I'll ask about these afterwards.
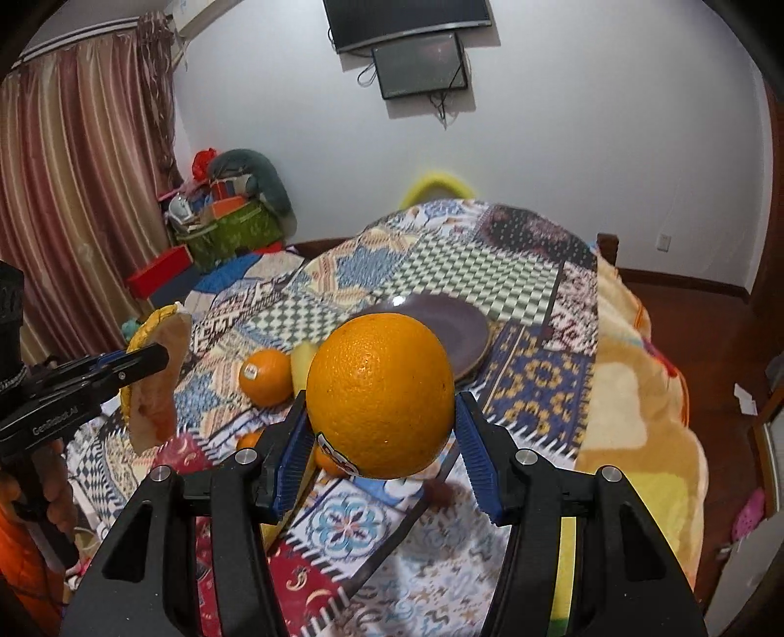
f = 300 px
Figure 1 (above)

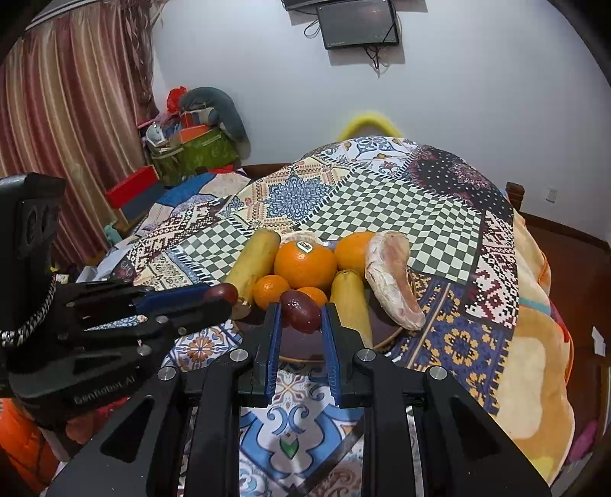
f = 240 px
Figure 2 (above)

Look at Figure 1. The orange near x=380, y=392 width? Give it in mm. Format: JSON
{"answer_mm": 52}
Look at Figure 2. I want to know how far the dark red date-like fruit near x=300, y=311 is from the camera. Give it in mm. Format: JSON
{"answer_mm": 114}
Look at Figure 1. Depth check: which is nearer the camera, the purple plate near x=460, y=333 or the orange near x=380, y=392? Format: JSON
{"answer": "orange"}
